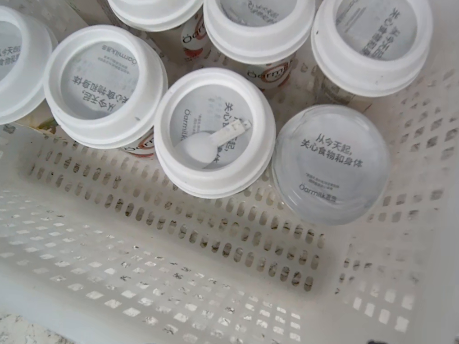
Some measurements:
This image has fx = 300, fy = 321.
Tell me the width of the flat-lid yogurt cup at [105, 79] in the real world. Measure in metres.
around 0.068 m
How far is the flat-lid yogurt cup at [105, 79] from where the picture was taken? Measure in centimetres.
around 17.9 cm
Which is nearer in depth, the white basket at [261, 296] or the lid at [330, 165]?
the lid
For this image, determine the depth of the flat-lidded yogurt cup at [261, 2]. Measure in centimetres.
around 18.2 cm
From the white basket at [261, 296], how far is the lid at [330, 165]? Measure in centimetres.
around 10.2 cm
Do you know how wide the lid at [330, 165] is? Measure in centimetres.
around 7.0 cm
